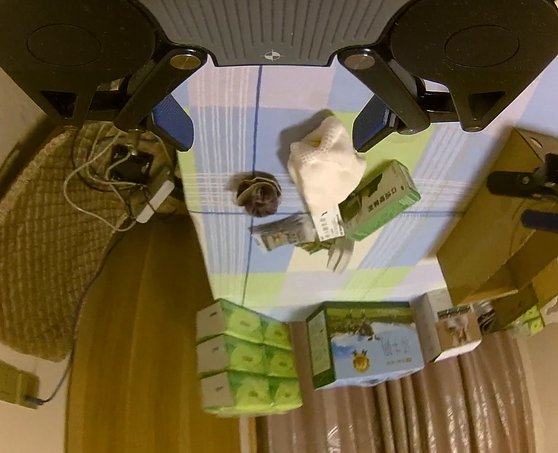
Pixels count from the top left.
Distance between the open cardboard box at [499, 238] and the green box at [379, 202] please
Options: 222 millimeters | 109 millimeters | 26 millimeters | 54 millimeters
222 millimeters
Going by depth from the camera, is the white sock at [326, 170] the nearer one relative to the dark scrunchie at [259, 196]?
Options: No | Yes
Yes
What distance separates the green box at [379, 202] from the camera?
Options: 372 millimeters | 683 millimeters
372 millimeters
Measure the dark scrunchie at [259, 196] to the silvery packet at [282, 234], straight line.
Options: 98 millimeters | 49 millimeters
98 millimeters
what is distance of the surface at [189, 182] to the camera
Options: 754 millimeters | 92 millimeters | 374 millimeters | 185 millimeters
374 millimeters
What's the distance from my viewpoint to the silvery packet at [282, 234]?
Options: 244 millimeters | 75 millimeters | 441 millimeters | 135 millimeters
441 millimeters
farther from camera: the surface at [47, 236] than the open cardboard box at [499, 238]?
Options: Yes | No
Yes
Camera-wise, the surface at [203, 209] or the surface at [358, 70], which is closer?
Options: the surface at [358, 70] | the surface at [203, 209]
the surface at [358, 70]
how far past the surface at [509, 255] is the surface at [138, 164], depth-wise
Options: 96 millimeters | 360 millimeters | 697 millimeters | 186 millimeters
360 millimeters
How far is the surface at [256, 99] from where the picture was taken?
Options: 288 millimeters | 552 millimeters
288 millimeters
